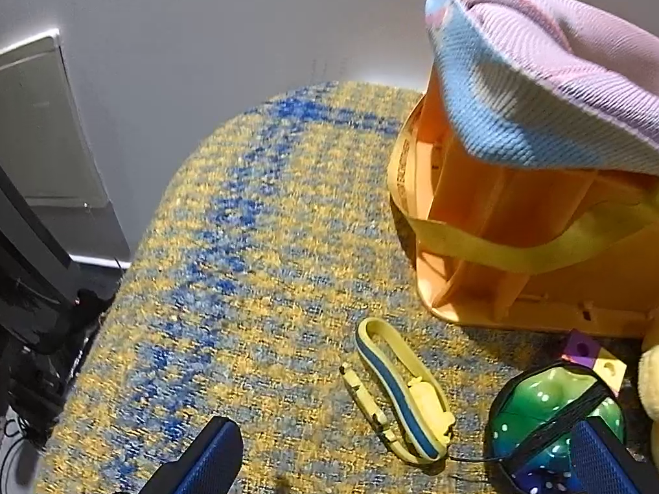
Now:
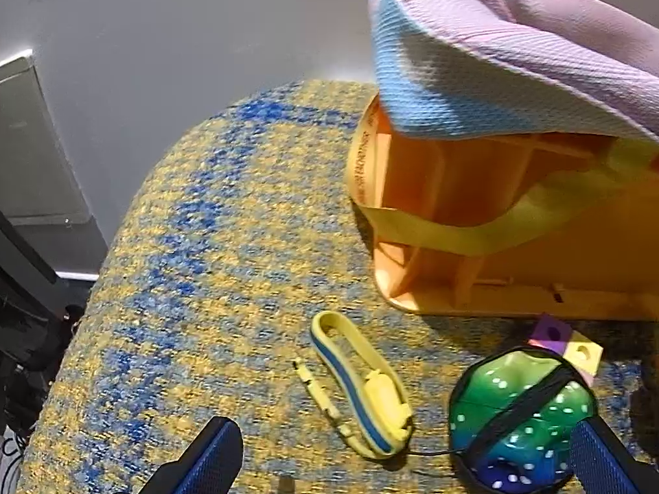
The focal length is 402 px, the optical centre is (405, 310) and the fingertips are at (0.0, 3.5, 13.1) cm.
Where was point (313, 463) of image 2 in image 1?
[356, 466]
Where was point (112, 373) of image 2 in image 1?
[147, 368]
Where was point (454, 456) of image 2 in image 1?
[493, 463]
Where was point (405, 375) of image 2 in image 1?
[444, 383]
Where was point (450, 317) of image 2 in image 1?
[488, 329]
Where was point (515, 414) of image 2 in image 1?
[557, 426]
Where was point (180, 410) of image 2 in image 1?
[220, 409]
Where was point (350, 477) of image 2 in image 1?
[391, 480]
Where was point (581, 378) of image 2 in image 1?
[612, 394]
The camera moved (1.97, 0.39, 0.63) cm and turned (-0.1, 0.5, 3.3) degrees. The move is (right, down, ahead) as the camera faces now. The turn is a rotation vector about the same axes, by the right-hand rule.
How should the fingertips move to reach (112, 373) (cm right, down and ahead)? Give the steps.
In image 1: (147, 368)
Lens distortion: too large to triangulate
Depth ~ 15.6 cm
Right of the camera ~ -14.3 cm
Down from the camera ~ 3.1 cm
Offset = (right, down, depth) - fingertips = (-14.3, 3.1, 15.6) - (0.0, 3.5, 13.1) = (-14.3, -0.4, 2.5) cm
Between the fingers? no
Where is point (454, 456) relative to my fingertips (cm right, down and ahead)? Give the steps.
In image 1: (493, 463)
Lens distortion: too large to triangulate
Depth ~ 16.8 cm
Right of the camera ~ 2.2 cm
Down from the camera ~ 6.4 cm
Offset = (right, down, depth) - fingertips = (2.2, 6.4, 16.8) - (0.0, 3.5, 13.1) = (2.2, 2.9, 3.7) cm
Between the fingers? no
